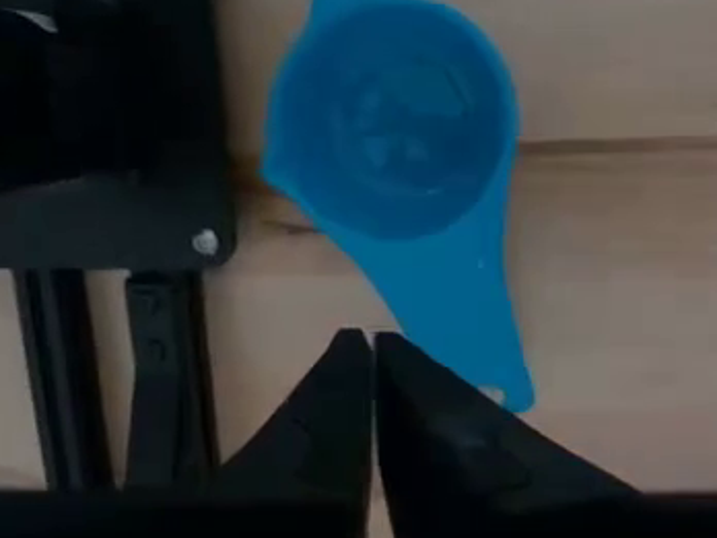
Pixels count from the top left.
the depth at the light blue measuring cup at x=398, y=99? Measure in cm.
Answer: 20.2
From where the camera sits, does pixel x=662, y=7 lie nearer than pixel x=229, y=118?
Answer: Yes.
Straight-line distance, pixel x=662, y=7 to the light blue measuring cup at x=398, y=99? Measure in cm.
Answer: 8.6
Please report the distance between the lens and pixel x=470, y=3. Measure in cm.
Answer: 21.9
How far away does pixel x=215, y=25 sit from the point where this was shot? Measure in cm.
Answer: 22.3
How far into the scene is pixel x=180, y=291, counting from the camera? Measure in cm.
Answer: 25.6
Can you tell how far pixel x=499, y=112 is from the camera? Measure in cm.
Answer: 18.9
